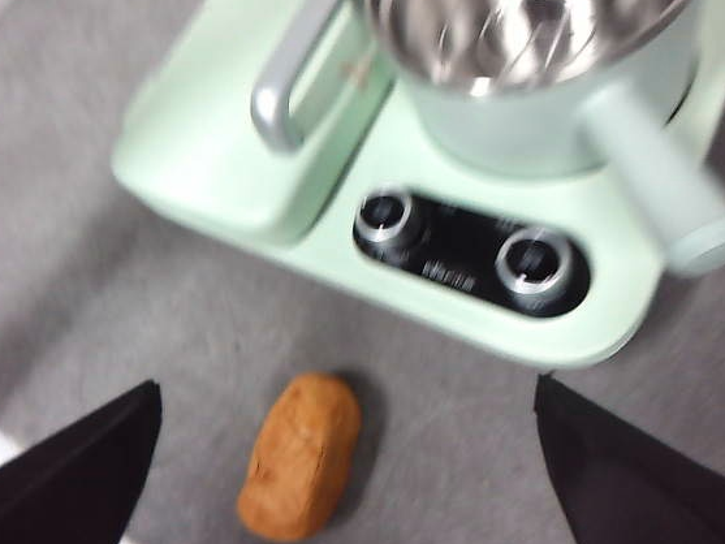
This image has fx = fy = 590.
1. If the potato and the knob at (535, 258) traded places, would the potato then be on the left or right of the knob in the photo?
Right.
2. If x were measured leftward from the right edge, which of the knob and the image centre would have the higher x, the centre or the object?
The centre.
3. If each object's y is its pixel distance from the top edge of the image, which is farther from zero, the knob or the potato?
The potato.
